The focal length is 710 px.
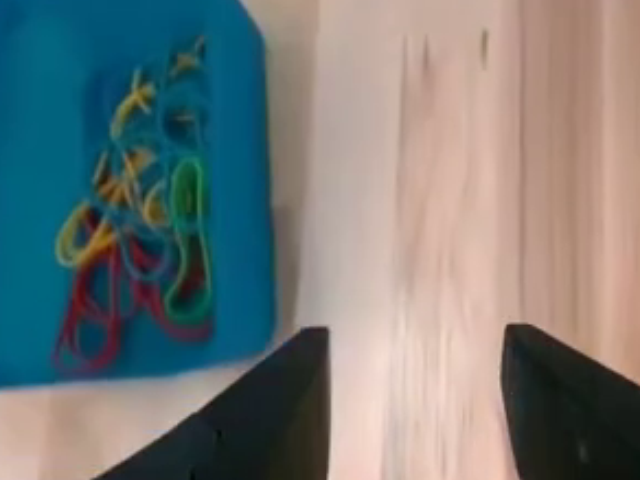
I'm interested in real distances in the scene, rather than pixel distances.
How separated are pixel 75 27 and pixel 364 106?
0.480 ft

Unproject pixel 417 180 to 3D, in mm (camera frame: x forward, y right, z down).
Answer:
(312, 44, -26)

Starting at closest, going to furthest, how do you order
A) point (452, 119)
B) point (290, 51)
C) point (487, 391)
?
point (487, 391) → point (452, 119) → point (290, 51)

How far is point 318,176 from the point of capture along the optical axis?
1.085ft

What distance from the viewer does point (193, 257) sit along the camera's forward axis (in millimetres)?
339

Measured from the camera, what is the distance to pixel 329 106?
1.098 feet

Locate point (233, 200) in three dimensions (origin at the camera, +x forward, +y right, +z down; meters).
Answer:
(0.293, -0.035, -0.016)

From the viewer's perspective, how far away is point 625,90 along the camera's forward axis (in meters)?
0.285

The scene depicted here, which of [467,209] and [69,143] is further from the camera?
[69,143]

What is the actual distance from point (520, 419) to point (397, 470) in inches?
8.24

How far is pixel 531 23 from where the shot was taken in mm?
305

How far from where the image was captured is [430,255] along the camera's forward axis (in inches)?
11.96

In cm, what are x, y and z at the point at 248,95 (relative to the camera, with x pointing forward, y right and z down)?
(32.3, -3.2, -6.5)

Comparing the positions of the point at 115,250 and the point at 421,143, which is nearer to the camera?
the point at 421,143

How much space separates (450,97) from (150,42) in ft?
0.509

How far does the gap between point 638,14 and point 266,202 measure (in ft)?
0.592

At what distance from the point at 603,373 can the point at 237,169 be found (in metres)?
0.232

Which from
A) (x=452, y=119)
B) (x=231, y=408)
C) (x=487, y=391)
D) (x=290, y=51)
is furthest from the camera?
(x=290, y=51)

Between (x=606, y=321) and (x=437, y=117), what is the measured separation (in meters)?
0.113

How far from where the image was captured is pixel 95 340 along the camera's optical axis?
352mm

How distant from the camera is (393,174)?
31.7 centimetres

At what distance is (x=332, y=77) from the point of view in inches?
13.29

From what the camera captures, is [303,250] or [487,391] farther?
[303,250]
